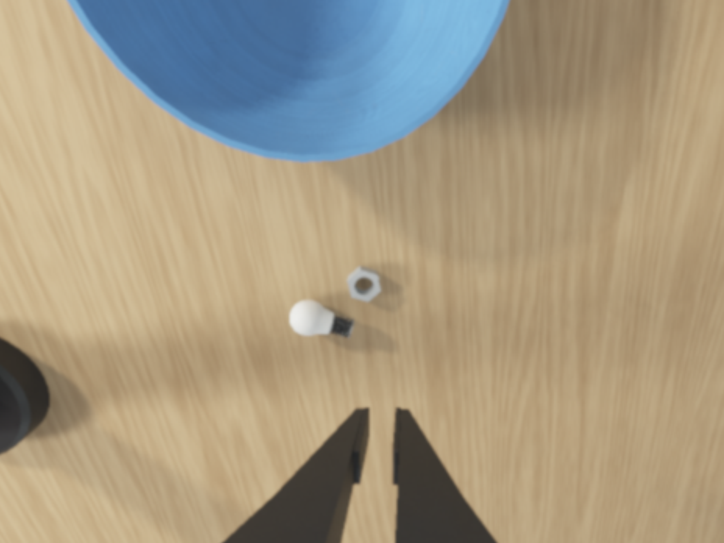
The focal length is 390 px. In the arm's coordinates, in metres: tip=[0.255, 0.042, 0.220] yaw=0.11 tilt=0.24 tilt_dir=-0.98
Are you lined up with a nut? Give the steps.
Nut: pixel (359, 292)
Spot straight below the gripper: (373, 305)
Offset right in the picture ≈ -0.009 m
Offset up in the picture ≈ 0.013 m
Picture right, in the arm's axes = (cos(yaw), sin(yaw)) = (cos(0.11), sin(0.11)) = (0.994, 0.110)
Picture up, in the arm's axes = (-sin(yaw), cos(yaw)) = (-0.110, 0.994)
Move = offset right * picture right + offset up * picture up = -0.009 * (0.994, 0.110) + 0.013 * (-0.110, 0.994) = (-0.010, 0.012) m
New position = tip + move = (0.255, 0.042) + (-0.010, 0.012) = (0.245, 0.054) m
Distance to move = sqrt((-0.010)^2 + 0.012^2) = 0.016 m
Lined up (within 0.02 m)? 0.016 < 0.02, so yes
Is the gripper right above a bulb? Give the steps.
Bulb: pixel (319, 320)
Spot straight below the gripper: (373, 305)
Offset right in the picture ≈ -0.035 m
Offset up in the picture ≈ 0.000 m
Picture right, in the arm's axes = (cos(yaw), sin(yaw)) = (cos(0.11), sin(0.11)) = (0.994, 0.110)
Picture up, in the arm's axes = (-sin(yaw), cos(yaw)) = (-0.110, 0.994)
Move = offset right * picture right + offset up * picture up = -0.035 * (0.994, 0.110) + 0.000 * (-0.110, 0.994) = (-0.035, -0.004) m
New position = tip + move = (0.255, 0.042) + (-0.035, -0.004) = (0.220, 0.038) m
Distance to move = sqrt((-0.035)^2 + (-0.004)^2) = 0.035 m
Lined up (within 0.02 m)? 0.035 >= 0.02, so no
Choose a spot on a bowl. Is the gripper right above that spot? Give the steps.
Bowl: pixel (291, 21)
Spot straight below the gripper: (373, 305)
Offset right in the picture ≈ -0.037 m
Offset up in the picture ≈ 0.162 m
Picture right, in the arm's axes = (cos(yaw), sin(yaw)) = (cos(0.11), sin(0.11)) = (0.994, 0.110)
Picture up, in the arm's axes = (-sin(yaw), cos(yaw)) = (-0.110, 0.994)
Move = offset right * picture right + offset up * picture up = -0.037 * (0.994, 0.110) + 0.162 * (-0.110, 0.994) = (-0.055, 0.157) m
New position = tip + move = (0.255, 0.042) + (-0.055, 0.157) = (0.200, 0.199) m
Distance to move = sqrt((-0.055)^2 + 0.157^2) = 0.166 m
Lined up (within 0.02 m)? 0.166 >= 0.02, so no
